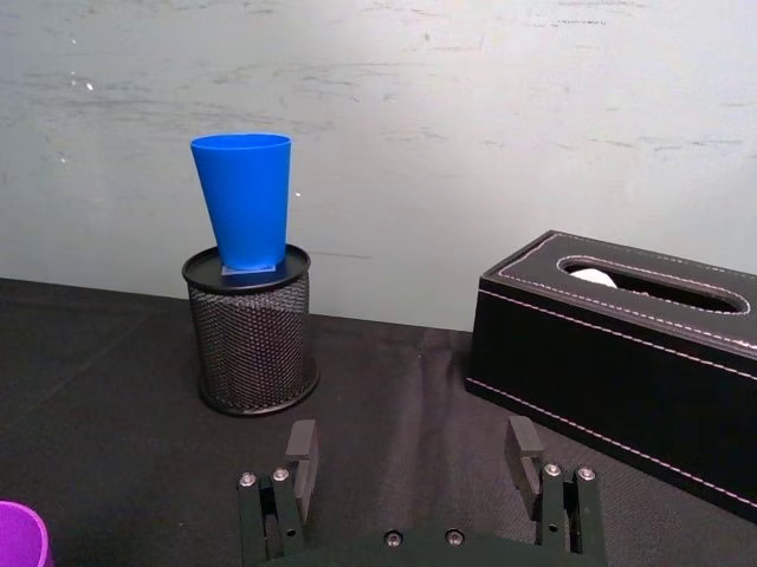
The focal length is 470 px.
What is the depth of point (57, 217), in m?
0.808
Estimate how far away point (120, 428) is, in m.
0.306
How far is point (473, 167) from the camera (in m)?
0.610
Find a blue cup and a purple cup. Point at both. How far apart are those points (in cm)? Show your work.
Blue cup: at (243, 168), depth ~ 27.4 cm
Purple cup: at (25, 548), depth ~ 16.8 cm
Gap across the image ~ 17.2 cm
Depth gap = 27.4 - 16.8 = 10.6 cm
Straight-line distance = sqrt(gap across the image**2 + depth gap**2) = sqrt(17.2**2 + 10.6**2) = 20.2 cm
